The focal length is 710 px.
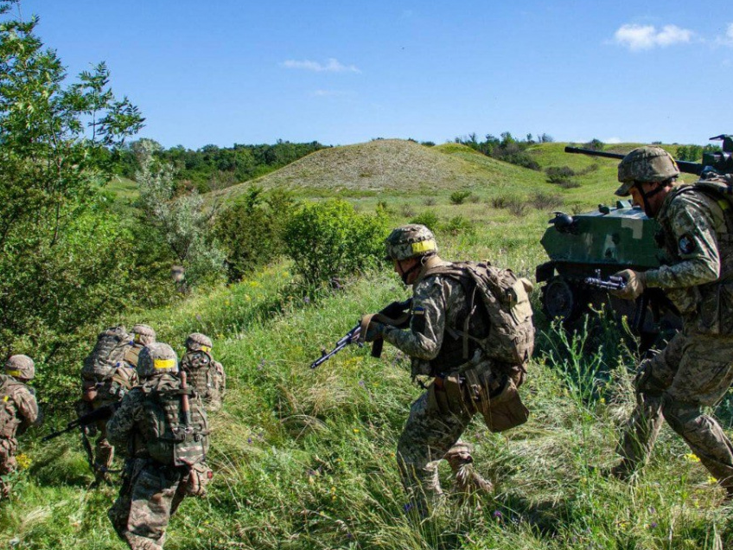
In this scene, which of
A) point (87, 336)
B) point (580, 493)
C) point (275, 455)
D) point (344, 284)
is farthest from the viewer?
point (344, 284)

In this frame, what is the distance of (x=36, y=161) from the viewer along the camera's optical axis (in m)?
9.13

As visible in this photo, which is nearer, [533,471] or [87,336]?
[533,471]

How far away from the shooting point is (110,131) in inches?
379

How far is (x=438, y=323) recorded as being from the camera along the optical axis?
3408 mm

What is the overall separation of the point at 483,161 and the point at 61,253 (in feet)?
156

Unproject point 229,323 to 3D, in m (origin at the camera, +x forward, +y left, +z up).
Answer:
(11.16, 2.13, -0.76)

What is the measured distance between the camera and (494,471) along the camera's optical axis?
421 centimetres

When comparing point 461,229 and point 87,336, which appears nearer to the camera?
point 87,336

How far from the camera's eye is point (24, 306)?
7.10m

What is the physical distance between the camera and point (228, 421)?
634 cm

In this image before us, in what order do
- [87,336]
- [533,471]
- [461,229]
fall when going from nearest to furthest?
1. [533,471]
2. [87,336]
3. [461,229]

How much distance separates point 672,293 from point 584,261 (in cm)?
487

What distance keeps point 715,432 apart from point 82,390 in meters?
5.33

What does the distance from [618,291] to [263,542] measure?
7.80 feet

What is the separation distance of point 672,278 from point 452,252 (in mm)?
8622

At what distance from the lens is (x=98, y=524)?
207 inches

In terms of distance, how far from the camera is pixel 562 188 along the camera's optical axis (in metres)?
40.9

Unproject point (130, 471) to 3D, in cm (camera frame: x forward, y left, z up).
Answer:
(419, 138, -115)

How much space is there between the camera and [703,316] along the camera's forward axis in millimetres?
3457

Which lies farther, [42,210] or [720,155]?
[42,210]

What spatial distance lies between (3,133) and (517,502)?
8.25 m

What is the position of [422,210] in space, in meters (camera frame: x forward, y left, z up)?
(27.89, -2.19, 2.52)
